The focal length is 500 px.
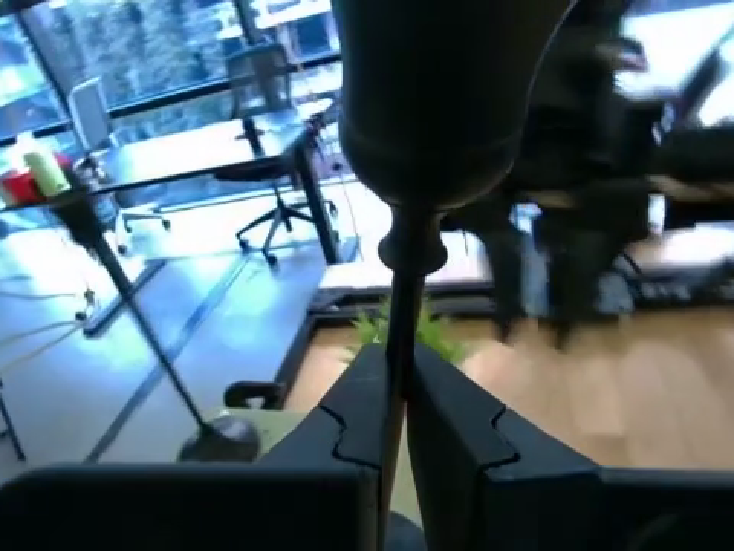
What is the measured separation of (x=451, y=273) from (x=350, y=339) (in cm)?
19.3

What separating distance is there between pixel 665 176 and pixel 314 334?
0.57m

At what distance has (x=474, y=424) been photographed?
69mm

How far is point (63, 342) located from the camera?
108.16 inches

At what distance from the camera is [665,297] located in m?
0.62

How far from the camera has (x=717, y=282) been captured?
1.950ft

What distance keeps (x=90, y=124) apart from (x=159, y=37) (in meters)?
0.80

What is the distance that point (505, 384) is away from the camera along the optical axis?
1.903 feet

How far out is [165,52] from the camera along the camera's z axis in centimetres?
350.7

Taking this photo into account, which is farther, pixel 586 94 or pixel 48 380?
pixel 48 380

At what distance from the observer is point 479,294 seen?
719mm

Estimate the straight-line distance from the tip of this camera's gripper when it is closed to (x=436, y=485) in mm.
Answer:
36

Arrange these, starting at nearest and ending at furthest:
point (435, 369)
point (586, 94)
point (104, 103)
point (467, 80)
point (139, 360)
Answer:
point (467, 80) < point (435, 369) < point (586, 94) < point (139, 360) < point (104, 103)

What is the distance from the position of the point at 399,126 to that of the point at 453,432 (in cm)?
4.5

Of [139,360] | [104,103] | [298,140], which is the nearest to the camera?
[298,140]

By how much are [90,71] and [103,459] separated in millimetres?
3095

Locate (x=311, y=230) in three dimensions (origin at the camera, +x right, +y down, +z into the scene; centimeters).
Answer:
(-36.9, -29.3, 323.1)

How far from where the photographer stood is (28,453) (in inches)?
78.74

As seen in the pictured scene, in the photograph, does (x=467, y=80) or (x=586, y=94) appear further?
(x=586, y=94)

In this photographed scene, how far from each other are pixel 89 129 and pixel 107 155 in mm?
896

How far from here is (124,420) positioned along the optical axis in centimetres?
206.3

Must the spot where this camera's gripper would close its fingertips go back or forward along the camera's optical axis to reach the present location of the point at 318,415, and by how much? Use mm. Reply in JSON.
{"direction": "back", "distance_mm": 38}

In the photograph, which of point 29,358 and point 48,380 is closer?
point 48,380

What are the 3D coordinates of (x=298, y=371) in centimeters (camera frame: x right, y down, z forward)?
(-9.5, 13.3, 68.3)

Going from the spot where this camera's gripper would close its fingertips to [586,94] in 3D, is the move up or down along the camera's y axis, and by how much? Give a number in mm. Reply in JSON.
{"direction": "up", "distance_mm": 106}

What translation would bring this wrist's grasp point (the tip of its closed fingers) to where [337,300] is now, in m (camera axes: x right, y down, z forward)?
(-0.054, 0.020, 0.671)

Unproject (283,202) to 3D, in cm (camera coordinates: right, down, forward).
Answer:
(-54.7, -47.2, 321.3)
